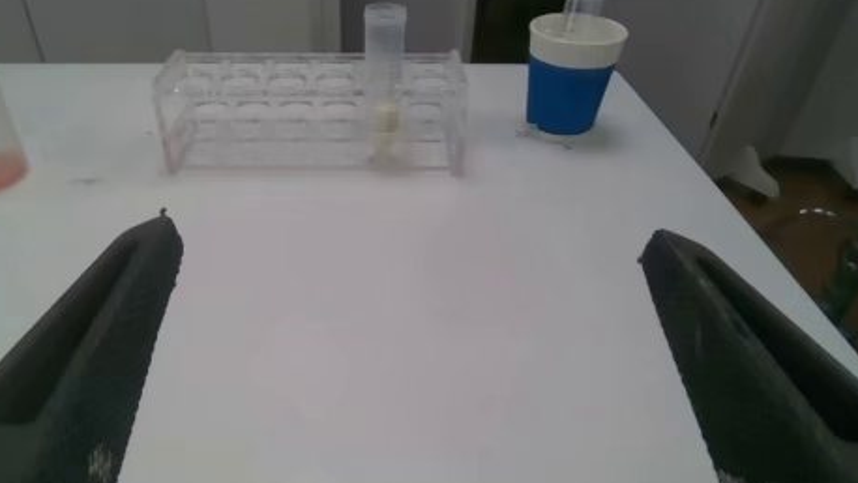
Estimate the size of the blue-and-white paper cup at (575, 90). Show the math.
True span ~ 9.6 cm
Opposite edges: (573, 133), (579, 15)
Span in the image = sqrt((579 - 573)**2 + (133 - 15)**2) = 118 px
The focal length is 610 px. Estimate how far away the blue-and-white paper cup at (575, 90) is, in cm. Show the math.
Depth = focal length * true span / span in the image = 610 * 9.6 / 118 = 49.6 cm
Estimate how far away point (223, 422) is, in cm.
30.1
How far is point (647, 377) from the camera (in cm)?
32.0
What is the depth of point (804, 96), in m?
1.708
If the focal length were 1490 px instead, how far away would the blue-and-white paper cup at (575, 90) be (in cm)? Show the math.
Depth = focal length * true span / span in the image = 1490 * 9.6 / 118 = 121.2 cm
